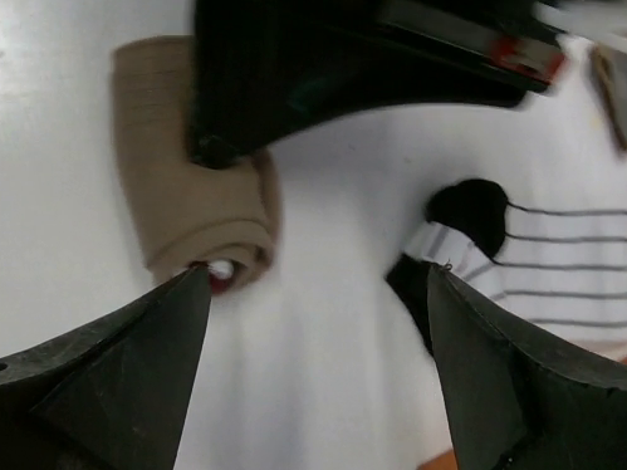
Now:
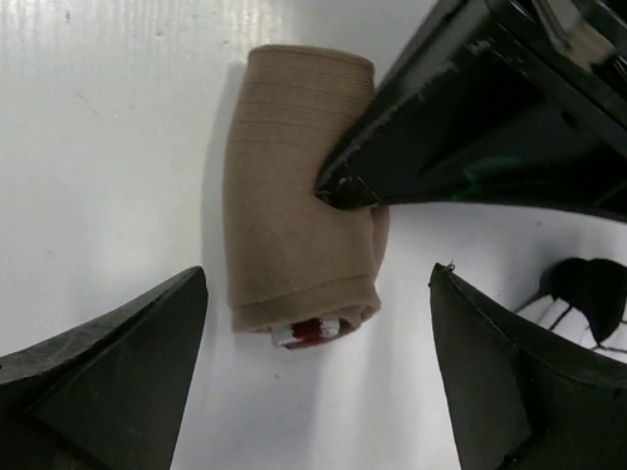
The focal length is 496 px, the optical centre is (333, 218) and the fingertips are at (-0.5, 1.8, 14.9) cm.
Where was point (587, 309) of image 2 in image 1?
[466, 228]
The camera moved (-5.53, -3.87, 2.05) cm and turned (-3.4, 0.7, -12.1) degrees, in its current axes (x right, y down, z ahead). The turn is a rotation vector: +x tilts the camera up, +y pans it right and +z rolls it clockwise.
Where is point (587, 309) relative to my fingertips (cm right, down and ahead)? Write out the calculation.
Match in image 1: (466, 228)
Lens distortion: small
With the camera's turn undone = (466, 228) rotated by (3.4, -0.7, 12.1) degrees = (457, 226)
Parallax in x = 457 − 587 = -130 px
Pixels from centre = 457 − 333 = 124 px
Depth = (focal length × move right − pixels from centre × move ahead) / parallax = (496 × (-5.53) − 124 × 2.05) / (-130) = (-2742.88 − 254.2) / (-130) = -2997.08 / (-130) = 23.1 cm
Right of the camera = (x − centre x) × depth / focal length = (587 − 333) × 23.1 / 496 = 11.8 cm
Down from the camera = (y − centre y) × depth / focal length = (309 − 218) × 23.1 / 496 = 4.2 cm
Offset = (right, down, depth) − fingertips = (11.8, 4.2, 23.1) − (-0.5, 1.8, 14.9) = (12.3, 2.4, 8.2) cm
Is that point where the fingertips would close? no
